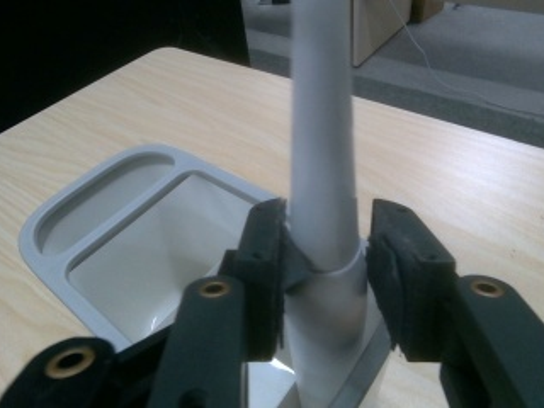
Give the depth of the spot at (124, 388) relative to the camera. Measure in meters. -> Its depth is about 0.063 meters.
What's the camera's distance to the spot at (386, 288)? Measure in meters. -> Maybe 0.081 meters.
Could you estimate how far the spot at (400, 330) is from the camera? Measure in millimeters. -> Looks like 75 millimeters.
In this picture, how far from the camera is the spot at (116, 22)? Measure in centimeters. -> About 101.4 centimeters from the camera.
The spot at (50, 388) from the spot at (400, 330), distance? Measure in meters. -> Around 0.062 meters, point to point.
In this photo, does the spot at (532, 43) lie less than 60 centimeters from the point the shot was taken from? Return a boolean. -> false
